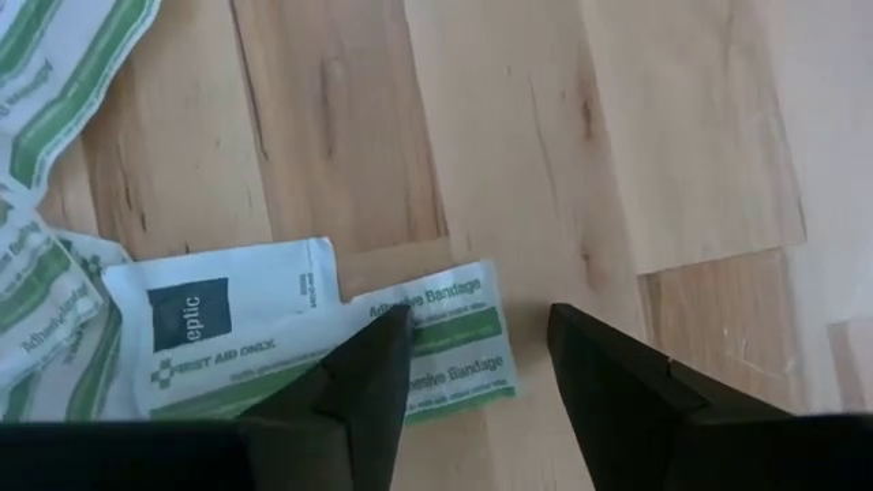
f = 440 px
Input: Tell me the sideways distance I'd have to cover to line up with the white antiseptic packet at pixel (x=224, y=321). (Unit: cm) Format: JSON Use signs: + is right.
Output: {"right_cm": -6.0}
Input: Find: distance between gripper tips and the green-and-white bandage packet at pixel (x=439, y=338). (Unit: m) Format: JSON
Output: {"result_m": 0.014}
